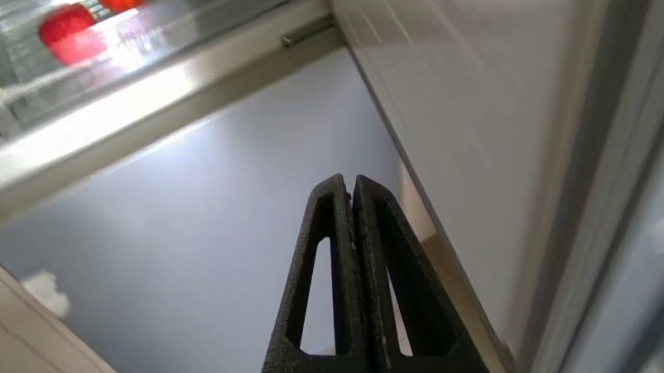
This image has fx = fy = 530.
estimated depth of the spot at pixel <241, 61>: 76cm
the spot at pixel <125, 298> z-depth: 81cm
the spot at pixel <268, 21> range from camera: 75cm
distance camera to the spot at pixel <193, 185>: 75cm
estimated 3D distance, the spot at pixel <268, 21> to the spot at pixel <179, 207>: 29cm
